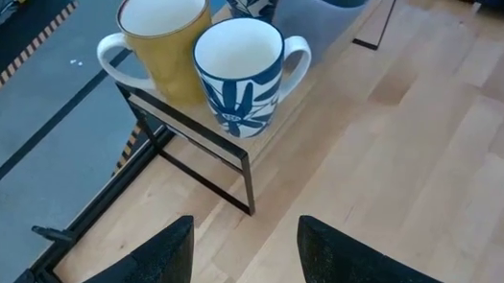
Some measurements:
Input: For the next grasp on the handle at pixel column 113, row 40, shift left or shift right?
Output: Pretty sure it's left.
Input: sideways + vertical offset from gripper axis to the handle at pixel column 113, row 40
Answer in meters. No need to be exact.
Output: To line the gripper up with the handle at pixel column 113, row 40 in its own frame, it should move 0.12 m left and 0.08 m up.
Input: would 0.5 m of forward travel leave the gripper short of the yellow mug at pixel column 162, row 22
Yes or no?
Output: no
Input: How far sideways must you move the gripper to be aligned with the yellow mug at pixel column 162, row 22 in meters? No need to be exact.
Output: Just about 0.07 m left.
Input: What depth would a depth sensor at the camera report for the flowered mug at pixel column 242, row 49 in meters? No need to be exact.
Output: The flowered mug at pixel column 242, row 49 sits about 0.29 m away.
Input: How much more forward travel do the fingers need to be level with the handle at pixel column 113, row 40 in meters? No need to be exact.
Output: Still 0.26 m.
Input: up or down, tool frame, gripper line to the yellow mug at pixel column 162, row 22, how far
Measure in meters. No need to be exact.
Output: Offset is 0.09 m up.
